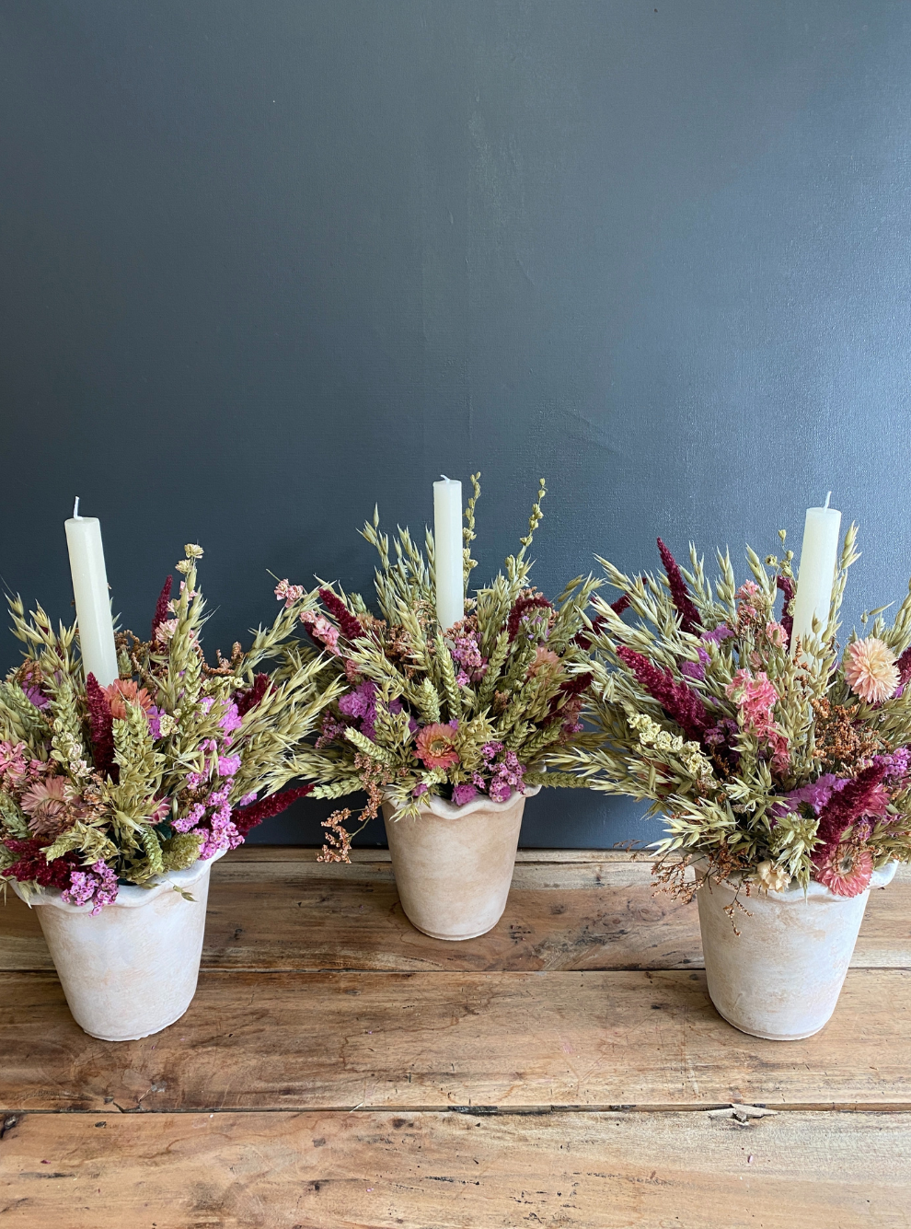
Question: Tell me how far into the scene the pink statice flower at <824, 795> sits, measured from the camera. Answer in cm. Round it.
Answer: ~63 cm

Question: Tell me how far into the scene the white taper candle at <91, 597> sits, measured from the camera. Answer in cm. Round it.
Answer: ~67 cm

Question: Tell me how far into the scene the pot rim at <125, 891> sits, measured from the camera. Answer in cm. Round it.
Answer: ~66 cm

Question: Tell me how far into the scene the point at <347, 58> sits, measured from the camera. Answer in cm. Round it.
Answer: ~83 cm

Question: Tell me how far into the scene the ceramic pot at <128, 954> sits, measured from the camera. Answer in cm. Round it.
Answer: ~68 cm

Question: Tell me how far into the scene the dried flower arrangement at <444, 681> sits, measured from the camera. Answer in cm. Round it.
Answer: ~75 cm

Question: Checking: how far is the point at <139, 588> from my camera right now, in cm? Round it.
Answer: ~93 cm

